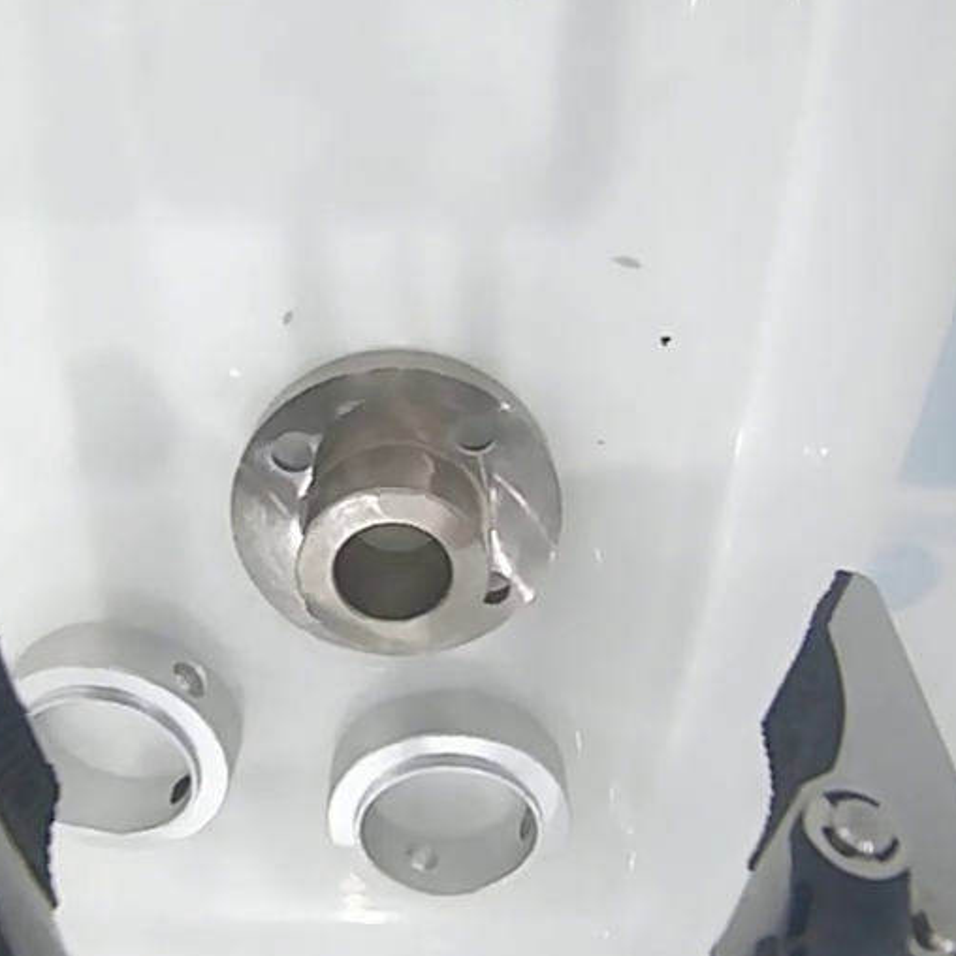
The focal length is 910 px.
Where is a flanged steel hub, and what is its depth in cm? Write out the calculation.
Pixel: (394, 529)
Edges: (254, 431), (541, 575)
Apparent span = √((541 - 254)² + (575 - 431)²) = 321 px
True span ≈ 5.2 cm
Depth = focal length × true span / apparent span = 910 × 5.2 / 321 = 14.7 cm
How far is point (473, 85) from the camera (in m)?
0.128
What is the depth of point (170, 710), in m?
0.171
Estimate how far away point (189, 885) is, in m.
0.215
